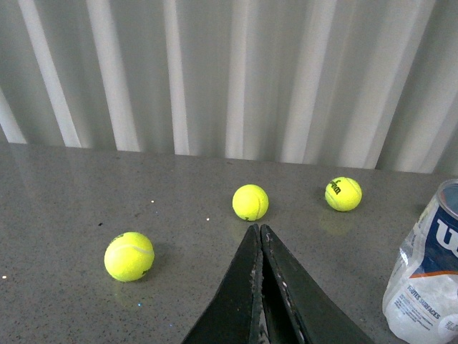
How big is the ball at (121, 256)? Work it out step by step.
Real size ≈ 6.7 cm
Endpoints: (104, 256), (154, 256)
Size in pixels = 154 − 104 = 50 px
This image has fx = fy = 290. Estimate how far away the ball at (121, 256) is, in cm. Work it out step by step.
Distance from the camera = focal length × real size ÷ size in pixels = 290 × 6.7 ÷ 50 = 38.9 cm
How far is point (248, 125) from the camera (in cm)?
70.1
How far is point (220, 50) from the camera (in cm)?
63.0
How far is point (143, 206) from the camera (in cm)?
57.0
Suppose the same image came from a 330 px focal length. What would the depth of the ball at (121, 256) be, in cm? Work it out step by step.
Distance from the camera = focal length × real size ÷ size in pixels = 330 × 6.7 ÷ 50 = 44.2 cm
